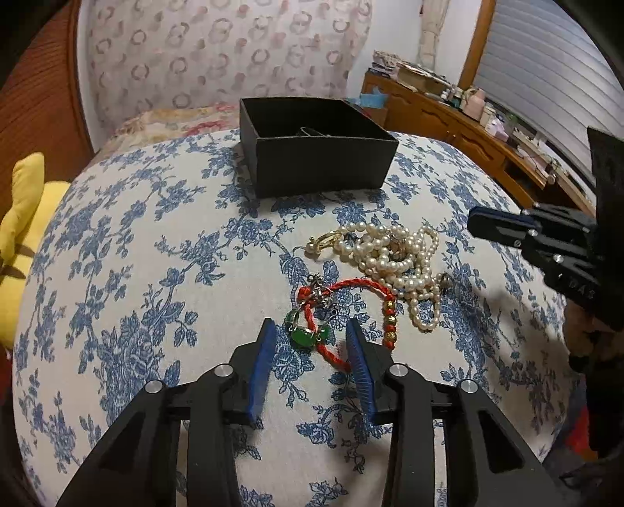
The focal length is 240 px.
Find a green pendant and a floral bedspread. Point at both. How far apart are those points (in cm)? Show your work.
Green pendant: at (304, 337), depth ≈ 12.4 cm
Floral bedspread: at (161, 266), depth ≈ 14.3 cm
Difference in the image plane ≈ 10.7 cm
Depth difference = 14.3 - 12.4 = 1.9 cm
Straight-line distance = √(difference in the image plane² + depth difference²) = √(10.7² + 1.9²) = 10.9 cm
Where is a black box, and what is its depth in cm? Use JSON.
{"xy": [287, 162], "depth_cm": 17.3}
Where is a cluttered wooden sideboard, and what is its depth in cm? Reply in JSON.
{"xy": [412, 113], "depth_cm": 136.8}
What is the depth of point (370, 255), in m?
0.17
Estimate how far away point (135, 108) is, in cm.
121.4
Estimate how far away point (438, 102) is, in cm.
118.2
